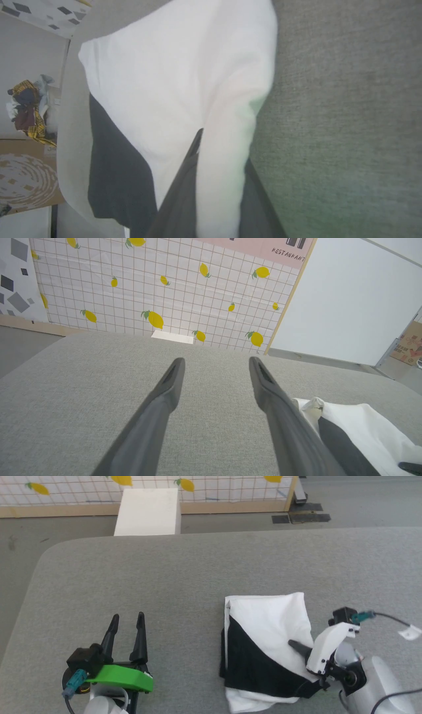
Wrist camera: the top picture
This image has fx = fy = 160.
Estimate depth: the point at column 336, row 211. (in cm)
8.0 cm
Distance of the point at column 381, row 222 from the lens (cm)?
7.0 cm
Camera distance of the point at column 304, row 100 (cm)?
9.0 cm
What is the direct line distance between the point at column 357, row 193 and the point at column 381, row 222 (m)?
0.014 m
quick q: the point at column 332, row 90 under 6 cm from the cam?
No
